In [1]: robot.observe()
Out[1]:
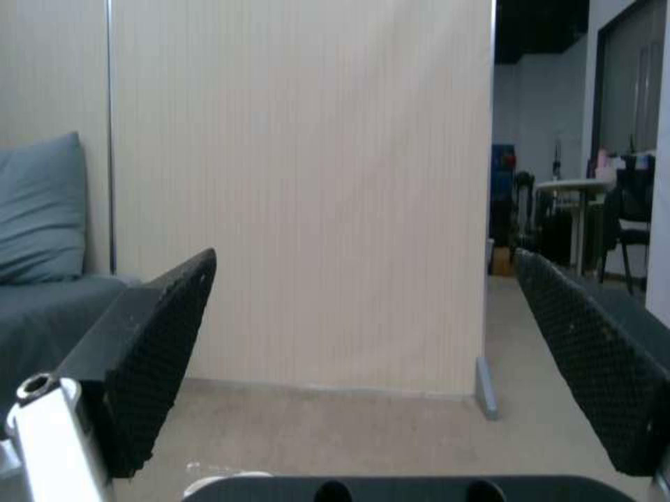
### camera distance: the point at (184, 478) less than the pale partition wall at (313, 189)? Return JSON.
{"value": true}

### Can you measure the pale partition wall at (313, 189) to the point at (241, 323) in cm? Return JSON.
{"value_cm": 44.8}

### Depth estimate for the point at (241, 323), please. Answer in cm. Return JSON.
{"value_cm": 123.0}

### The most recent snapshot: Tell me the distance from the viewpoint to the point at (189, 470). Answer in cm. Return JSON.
{"value_cm": 80.7}

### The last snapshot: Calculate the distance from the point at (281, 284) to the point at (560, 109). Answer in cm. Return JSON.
{"value_cm": 549.1}

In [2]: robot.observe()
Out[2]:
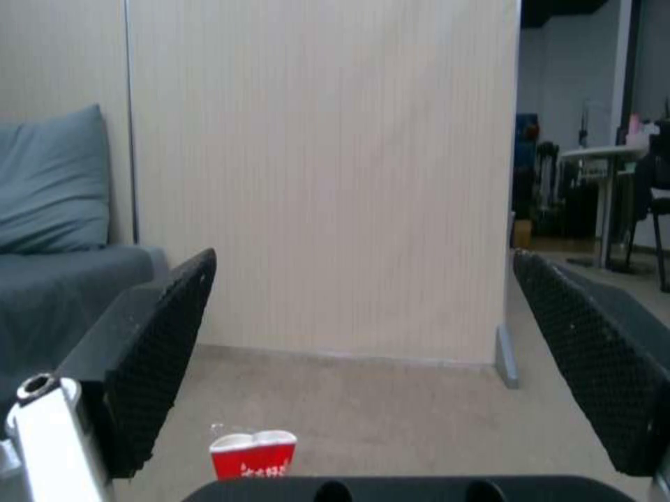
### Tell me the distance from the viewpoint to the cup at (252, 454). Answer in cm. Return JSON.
{"value_cm": 57.5}

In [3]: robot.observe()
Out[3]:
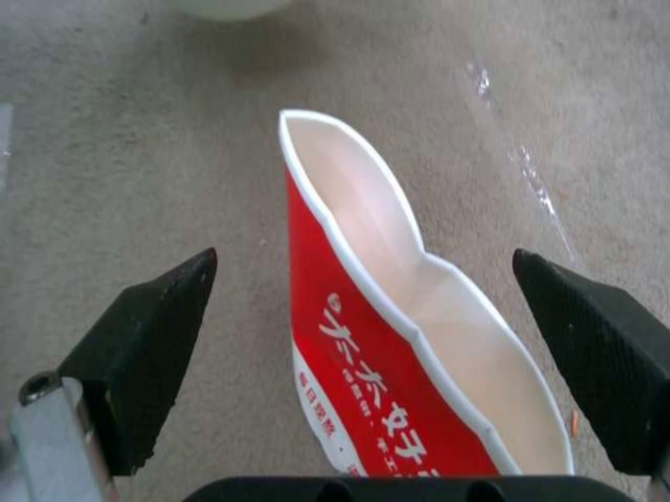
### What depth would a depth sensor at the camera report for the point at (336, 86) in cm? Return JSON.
{"value_cm": 30.4}

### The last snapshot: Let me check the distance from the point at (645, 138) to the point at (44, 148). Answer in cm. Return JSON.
{"value_cm": 53.5}

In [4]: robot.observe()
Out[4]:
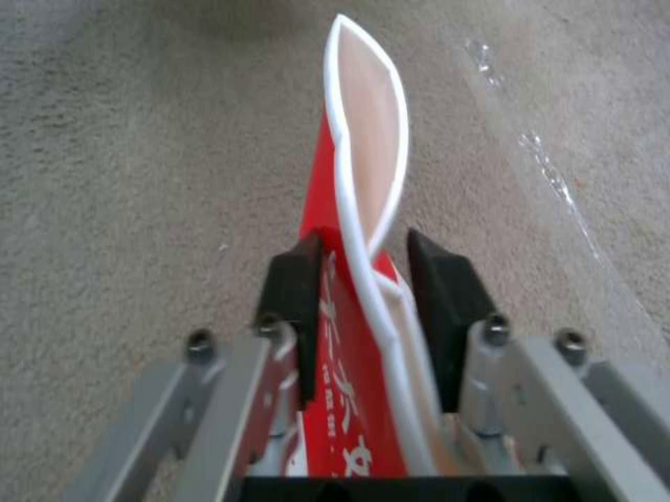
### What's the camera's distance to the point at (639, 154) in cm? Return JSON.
{"value_cm": 26.4}

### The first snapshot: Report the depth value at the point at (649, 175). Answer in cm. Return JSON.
{"value_cm": 263.0}

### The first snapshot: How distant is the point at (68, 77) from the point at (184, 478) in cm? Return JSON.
{"value_cm": 110.5}

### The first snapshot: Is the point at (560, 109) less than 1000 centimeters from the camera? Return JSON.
{"value": true}

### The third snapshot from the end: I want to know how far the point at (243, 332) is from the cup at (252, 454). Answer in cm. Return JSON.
{"value_cm": 73.0}

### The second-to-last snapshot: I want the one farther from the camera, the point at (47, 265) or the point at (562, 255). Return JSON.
{"value": "point at (562, 255)"}

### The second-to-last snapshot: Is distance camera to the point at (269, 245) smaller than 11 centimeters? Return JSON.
{"value": false}

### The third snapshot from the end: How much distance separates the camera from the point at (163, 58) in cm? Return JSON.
{"value_cm": 116.5}

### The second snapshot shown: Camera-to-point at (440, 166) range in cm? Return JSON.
{"value_cm": 112.3}

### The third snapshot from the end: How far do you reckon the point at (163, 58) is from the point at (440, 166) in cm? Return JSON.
{"value_cm": 98.5}

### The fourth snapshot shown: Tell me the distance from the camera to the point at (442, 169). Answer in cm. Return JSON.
{"value_cm": 22.8}

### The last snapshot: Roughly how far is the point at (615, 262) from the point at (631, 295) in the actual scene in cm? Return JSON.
{"value_cm": 1.8}

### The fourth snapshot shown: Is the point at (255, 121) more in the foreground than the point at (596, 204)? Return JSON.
{"value": true}

